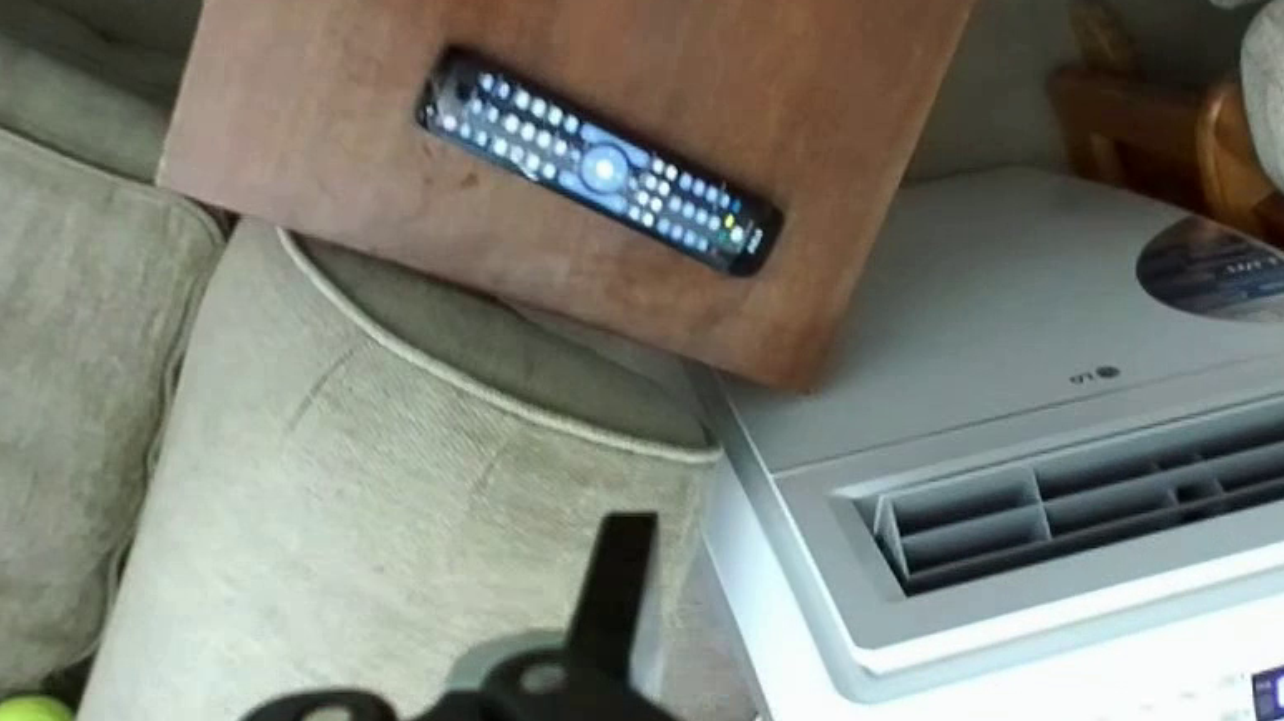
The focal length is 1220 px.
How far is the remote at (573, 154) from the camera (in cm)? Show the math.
True span ~ 21.2 cm
Opposite edges: (429, 83), (769, 251)
Span in the image = sqrt((769 - 429)**2 + (251 - 83)**2) = 379 px
Depth = focal length * true span / span in the image = 1220 * 21.2 / 379 = 68.2 cm
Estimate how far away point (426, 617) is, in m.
0.63
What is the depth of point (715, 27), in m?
0.69
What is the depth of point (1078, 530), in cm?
59.7
